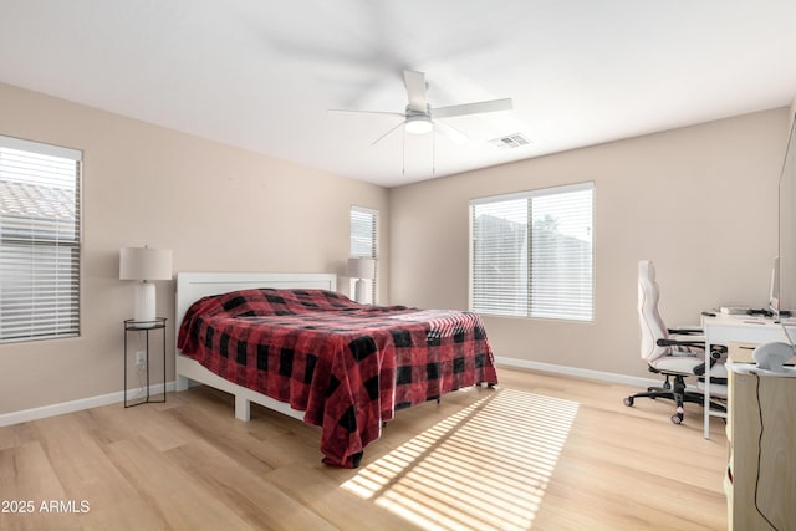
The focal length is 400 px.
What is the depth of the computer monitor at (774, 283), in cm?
255.5
